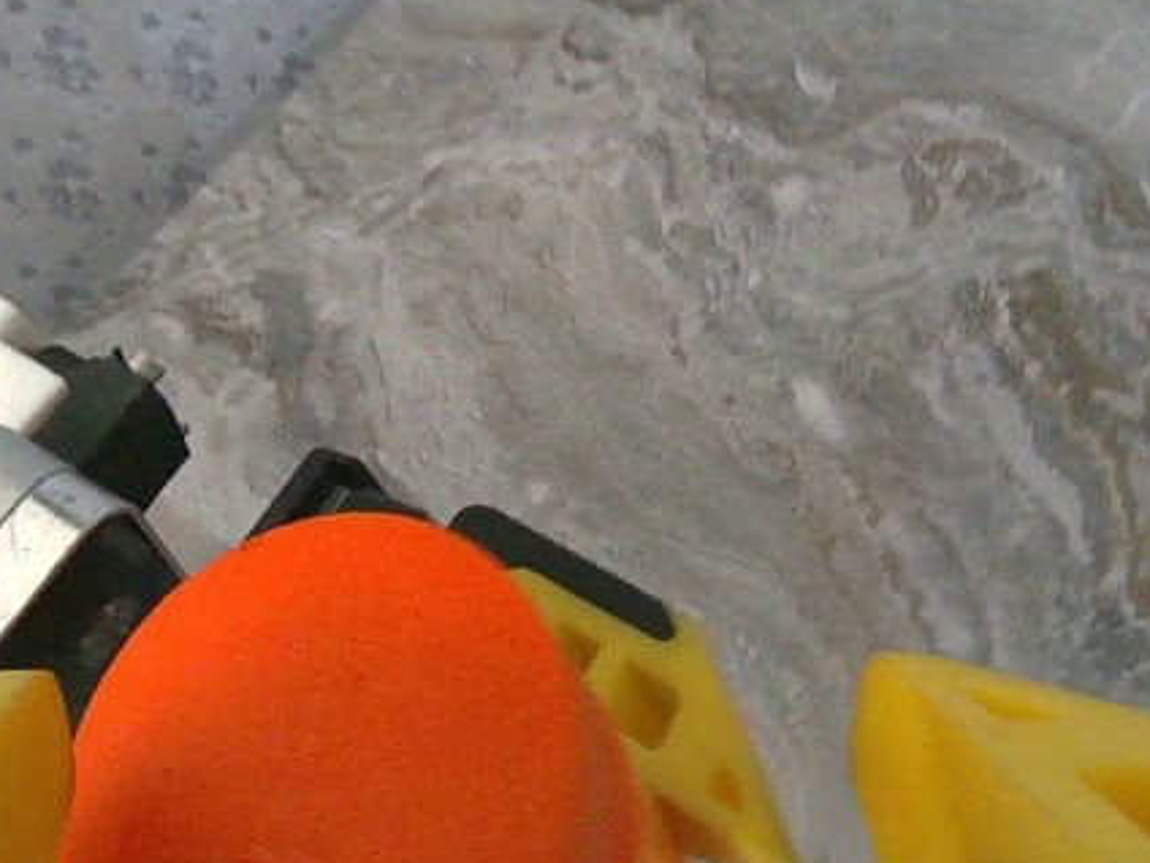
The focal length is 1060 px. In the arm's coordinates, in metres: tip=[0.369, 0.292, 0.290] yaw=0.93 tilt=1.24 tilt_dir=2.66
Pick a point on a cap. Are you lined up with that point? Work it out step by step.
Cap: pixel (324, 704)
Going straight down, the gripper lands at: (460, 714)
Offset right in the picture ~ -0.010 m
Offset up in the picture ~ 0.000 m
Picture right, in the arm's axes = (cos(yaw), sin(yaw)) = (cos(0.93), sin(0.93)) = (0.598, 0.802)
Picture up, in the arm's axes = (-sin(yaw), cos(yaw)) = (-0.802, 0.598)
Move = offset right * picture right + offset up * picture up = -0.010 * (0.598, 0.802) + 0.000 * (-0.802, 0.598) = (-0.006, -0.008) m
Goal = tip + move = (0.369, 0.292) + (-0.006, -0.008) = (0.363, 0.284) m
Length of the move = sqrt((-0.006)**2 + (-0.008)**2) = 0.010 m
Lined up (within 0.02 m)? 0.010 < 0.02, so yes
